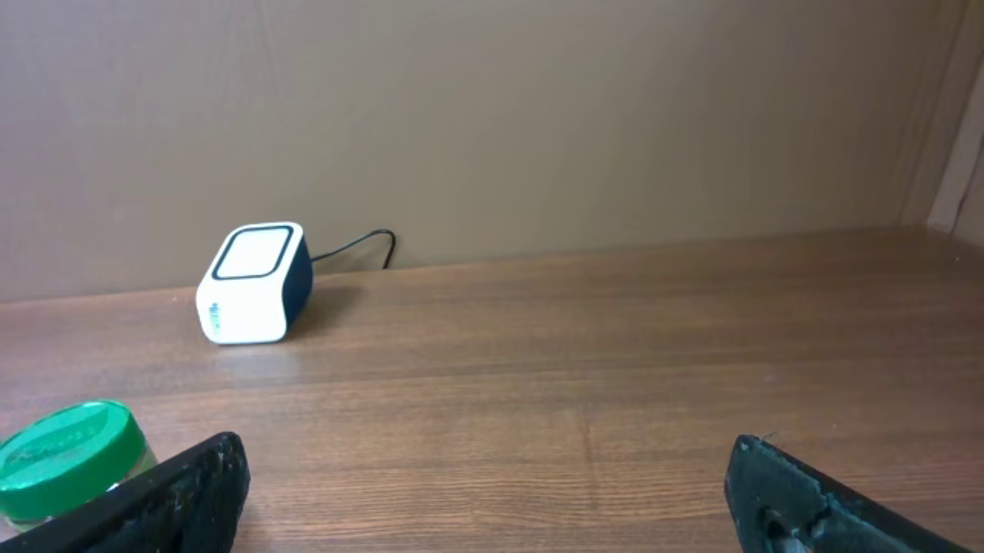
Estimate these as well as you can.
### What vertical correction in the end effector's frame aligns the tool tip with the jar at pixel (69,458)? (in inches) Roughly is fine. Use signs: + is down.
5

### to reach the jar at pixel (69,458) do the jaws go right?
no

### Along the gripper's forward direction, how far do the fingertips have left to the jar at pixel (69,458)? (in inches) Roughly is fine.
5

